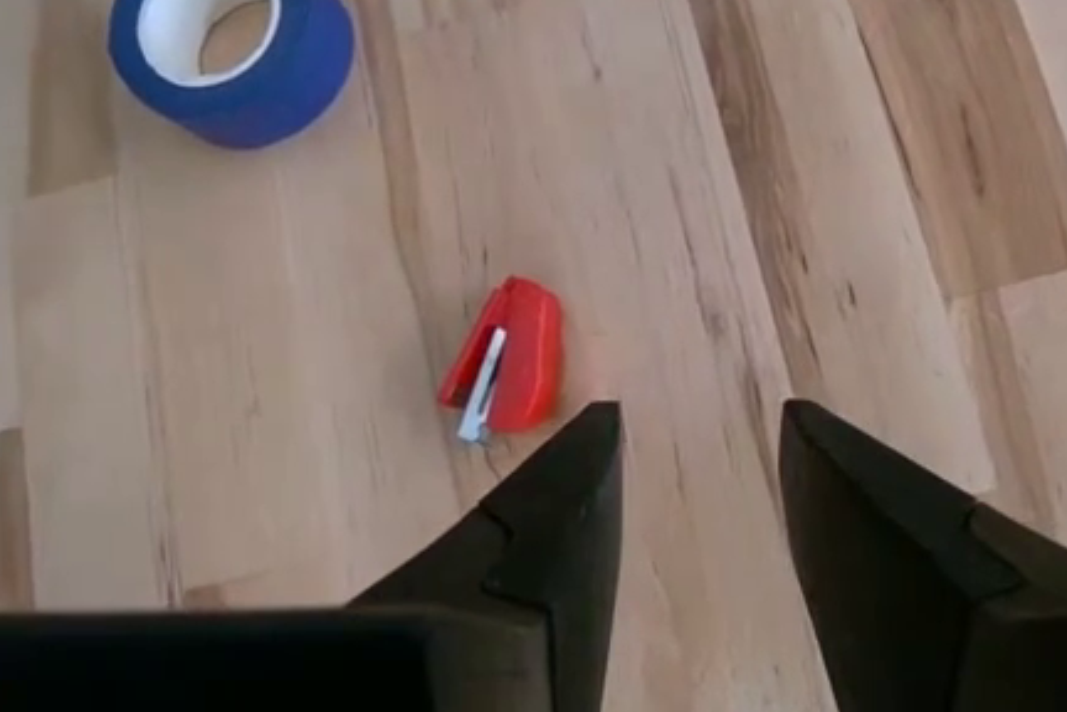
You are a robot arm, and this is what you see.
What would you say the width of the small red stapler at pixel 502,381 is?
Answer: approximately 0.03 m
Depth to the small red stapler at pixel 502,381, please.
Answer: approximately 0.20 m
The small red stapler at pixel 502,381 — how long is it?
Answer: approximately 0.04 m
